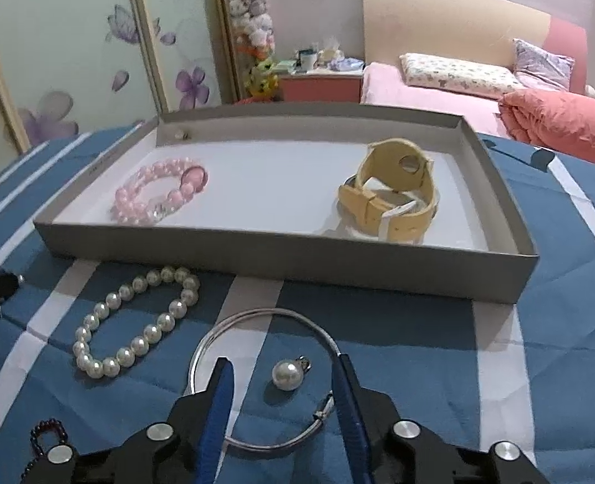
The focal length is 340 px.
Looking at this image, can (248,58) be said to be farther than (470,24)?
Yes

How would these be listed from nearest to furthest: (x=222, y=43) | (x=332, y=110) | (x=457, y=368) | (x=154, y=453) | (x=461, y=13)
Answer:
(x=154, y=453) → (x=457, y=368) → (x=332, y=110) → (x=461, y=13) → (x=222, y=43)

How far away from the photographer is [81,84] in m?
0.987

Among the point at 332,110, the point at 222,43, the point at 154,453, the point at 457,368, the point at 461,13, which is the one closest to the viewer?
the point at 154,453

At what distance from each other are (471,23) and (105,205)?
2.159 metres

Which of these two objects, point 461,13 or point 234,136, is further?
point 461,13

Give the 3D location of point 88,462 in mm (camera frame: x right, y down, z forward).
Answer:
(-50, 51, 58)

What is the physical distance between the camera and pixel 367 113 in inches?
12.36

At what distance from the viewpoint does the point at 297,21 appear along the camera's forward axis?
185.1cm

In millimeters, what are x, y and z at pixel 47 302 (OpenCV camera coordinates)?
(-170, 36, 186)

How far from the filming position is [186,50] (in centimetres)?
157.1

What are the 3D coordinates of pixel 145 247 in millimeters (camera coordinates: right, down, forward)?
(-90, 2, 189)

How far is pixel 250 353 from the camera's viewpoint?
0.152 m

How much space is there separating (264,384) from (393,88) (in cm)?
162.1

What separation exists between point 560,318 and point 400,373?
0.351ft

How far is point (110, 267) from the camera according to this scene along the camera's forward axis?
207 mm

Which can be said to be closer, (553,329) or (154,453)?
(154,453)

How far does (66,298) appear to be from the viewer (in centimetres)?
18.8

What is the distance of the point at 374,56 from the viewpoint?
1.833 m

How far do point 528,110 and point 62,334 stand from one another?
1340mm

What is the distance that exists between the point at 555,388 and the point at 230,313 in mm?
171

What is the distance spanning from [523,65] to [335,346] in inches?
86.27

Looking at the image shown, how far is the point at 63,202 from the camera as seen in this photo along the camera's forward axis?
9.25 inches
